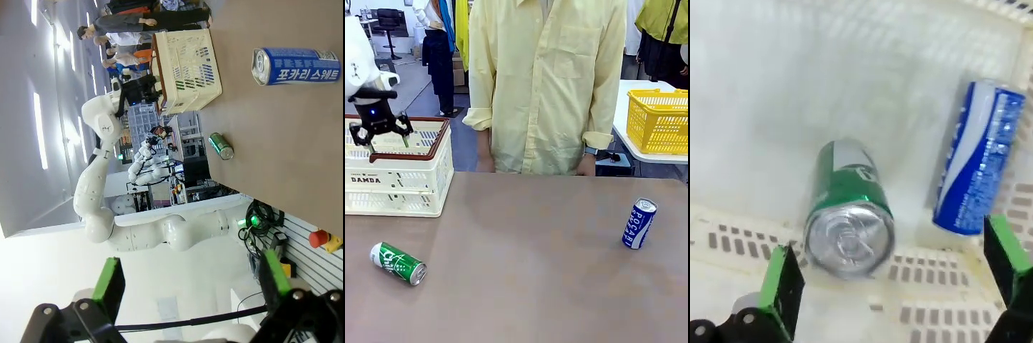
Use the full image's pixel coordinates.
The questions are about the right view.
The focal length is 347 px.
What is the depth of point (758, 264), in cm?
24.2
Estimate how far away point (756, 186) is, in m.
0.305
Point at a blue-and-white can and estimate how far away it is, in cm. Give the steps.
Location: (982, 155)
Edges: (954, 233), (999, 86)
Size in pixels = √((999 - 954)² + (233 - 86)²) = 154 px
Physical size ≈ 13.0 cm
Distance = focal length · physical size / size in pixels = 347 · 13.0 / 154 = 29.3 cm
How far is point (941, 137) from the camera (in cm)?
31.9
